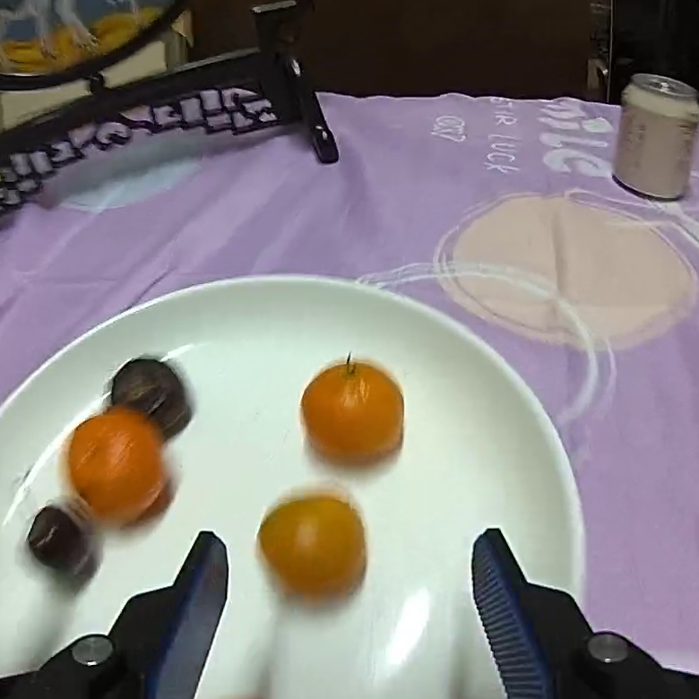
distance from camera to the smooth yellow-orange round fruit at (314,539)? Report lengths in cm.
17.0 centimetres from the camera.
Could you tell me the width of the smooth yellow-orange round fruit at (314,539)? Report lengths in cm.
Probably around 3.4 centimetres.
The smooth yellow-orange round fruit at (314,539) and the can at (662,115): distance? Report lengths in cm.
That's roughly 36.7 centimetres.
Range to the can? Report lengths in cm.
The camera is 30.9 centimetres from the can.
